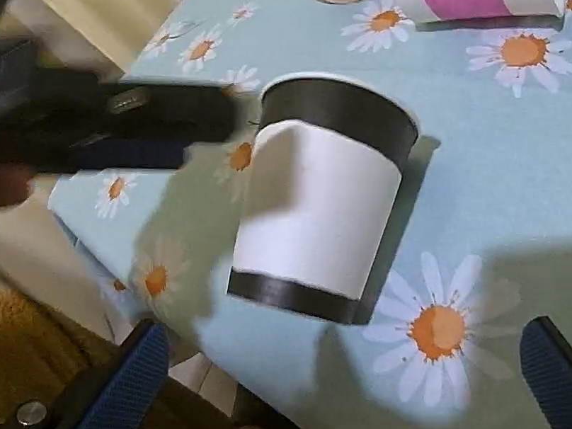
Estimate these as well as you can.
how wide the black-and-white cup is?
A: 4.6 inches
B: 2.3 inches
B: 2.3 inches
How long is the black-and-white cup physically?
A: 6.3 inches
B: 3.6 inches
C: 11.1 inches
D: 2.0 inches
B: 3.6 inches
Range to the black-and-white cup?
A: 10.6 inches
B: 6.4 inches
B: 6.4 inches
